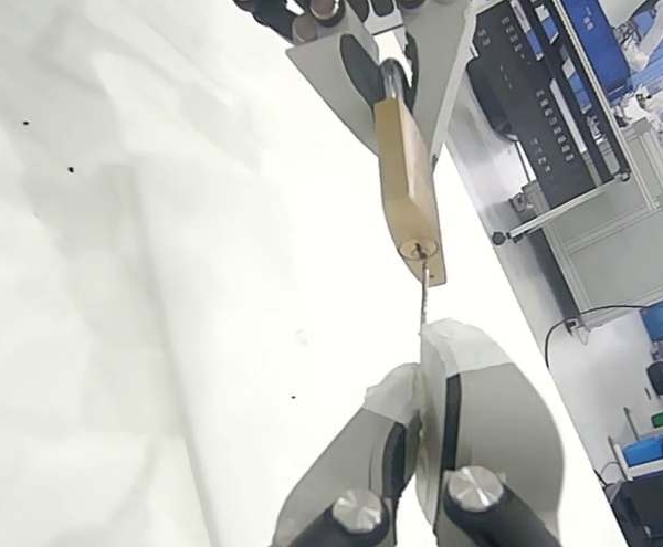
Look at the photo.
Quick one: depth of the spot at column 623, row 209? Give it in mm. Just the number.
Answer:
2809
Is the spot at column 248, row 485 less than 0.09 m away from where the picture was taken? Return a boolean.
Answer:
False
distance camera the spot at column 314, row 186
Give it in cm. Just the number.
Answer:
36.8
